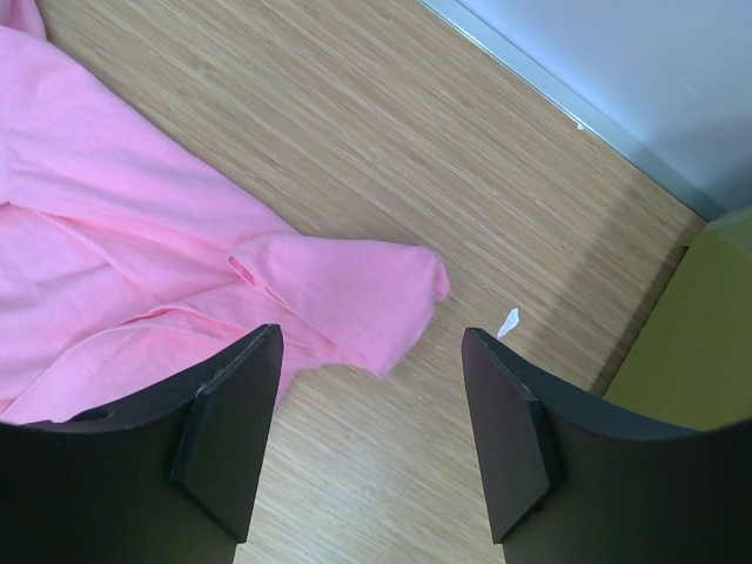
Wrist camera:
Question: To centre the pink t-shirt at pixel (142,235), which direction would be productive to pan, right or left?
Answer: left

Question: If I pad the canvas so the small white scrap at pixel (508,321) ends up centred, which side needs no padding, left or right?
Answer: left

Question: Sliding the small white scrap at pixel (508,321) straight sideways out of the frame, which way is the longer trip, left or right?
Answer: left

